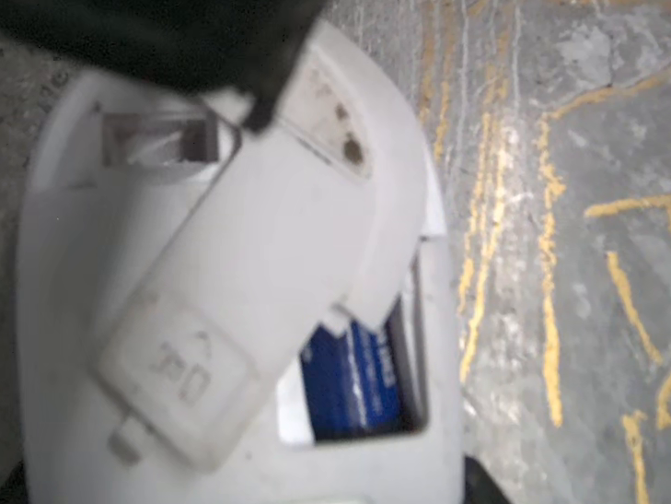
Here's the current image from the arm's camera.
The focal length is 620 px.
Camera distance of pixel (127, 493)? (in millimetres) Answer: 73 millimetres
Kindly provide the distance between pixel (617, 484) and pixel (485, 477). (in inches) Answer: 1.2 inches
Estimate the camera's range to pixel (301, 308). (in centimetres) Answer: 7.4 centimetres
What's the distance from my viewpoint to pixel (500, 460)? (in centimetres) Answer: 11.2 centimetres
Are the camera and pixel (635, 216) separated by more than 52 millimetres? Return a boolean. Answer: true
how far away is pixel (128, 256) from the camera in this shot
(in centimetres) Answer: 7.3 centimetres
